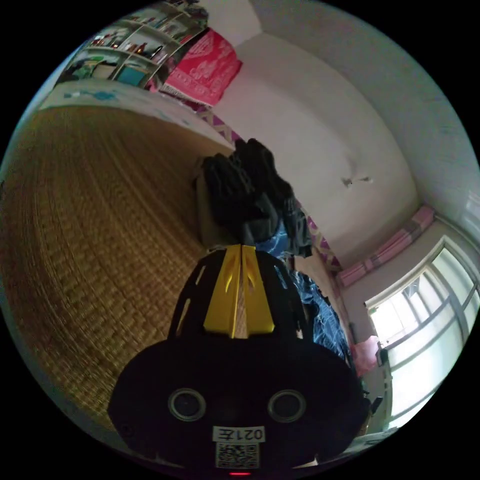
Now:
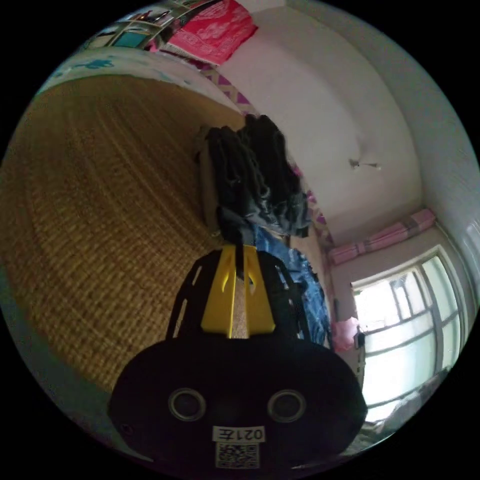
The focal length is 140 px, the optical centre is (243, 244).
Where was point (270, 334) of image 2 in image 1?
on the gripper
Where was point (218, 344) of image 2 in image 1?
on the gripper
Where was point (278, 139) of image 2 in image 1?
moved
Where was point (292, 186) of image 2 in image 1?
moved
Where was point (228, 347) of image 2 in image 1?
on the gripper
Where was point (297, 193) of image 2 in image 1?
moved
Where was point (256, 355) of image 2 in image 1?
on the gripper
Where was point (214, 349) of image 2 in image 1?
on the gripper
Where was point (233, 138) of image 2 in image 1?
moved
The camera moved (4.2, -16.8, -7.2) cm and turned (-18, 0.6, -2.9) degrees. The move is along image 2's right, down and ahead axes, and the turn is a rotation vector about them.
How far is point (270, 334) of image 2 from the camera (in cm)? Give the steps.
In image 1: it moves with the camera, so can't triangulate
Depth ~ 6.0 cm
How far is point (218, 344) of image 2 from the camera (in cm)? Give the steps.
In image 1: it moves with the camera, so can't triangulate
Depth ~ 4.9 cm
